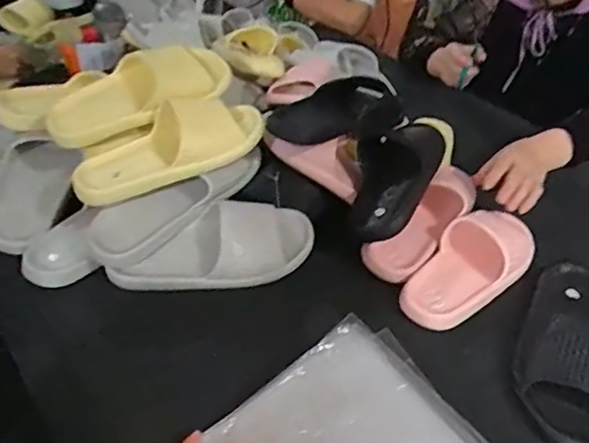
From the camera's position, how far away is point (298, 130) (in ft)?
2.607

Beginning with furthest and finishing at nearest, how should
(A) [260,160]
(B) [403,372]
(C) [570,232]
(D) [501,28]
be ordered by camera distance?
(D) [501,28] → (C) [570,232] → (A) [260,160] → (B) [403,372]

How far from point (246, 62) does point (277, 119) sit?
0.366 meters

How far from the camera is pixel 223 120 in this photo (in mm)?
747

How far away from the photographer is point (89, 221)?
734mm

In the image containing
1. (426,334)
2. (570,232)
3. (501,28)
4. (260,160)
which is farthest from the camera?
(501,28)

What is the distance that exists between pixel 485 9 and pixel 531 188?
603mm

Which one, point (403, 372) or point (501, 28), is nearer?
point (403, 372)

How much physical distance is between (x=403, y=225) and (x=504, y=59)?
0.758 metres

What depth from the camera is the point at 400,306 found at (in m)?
0.703

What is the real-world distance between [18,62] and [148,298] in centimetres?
105.8

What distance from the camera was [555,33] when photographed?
1.136 meters

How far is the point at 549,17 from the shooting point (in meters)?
1.136

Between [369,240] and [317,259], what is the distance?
0.238 ft

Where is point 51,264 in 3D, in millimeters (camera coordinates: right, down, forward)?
(-311, 55, 728)

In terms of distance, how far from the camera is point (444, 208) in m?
0.814

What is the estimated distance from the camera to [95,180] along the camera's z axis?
712 mm

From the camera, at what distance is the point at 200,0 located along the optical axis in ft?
5.785

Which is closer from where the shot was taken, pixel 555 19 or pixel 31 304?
pixel 31 304

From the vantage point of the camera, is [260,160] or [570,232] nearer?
[260,160]

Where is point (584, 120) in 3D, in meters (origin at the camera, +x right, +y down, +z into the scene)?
(0.452, -0.157, 0.887)

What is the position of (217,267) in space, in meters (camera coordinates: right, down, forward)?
(-0.097, 0.058, 0.714)

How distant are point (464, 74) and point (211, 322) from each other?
0.682m
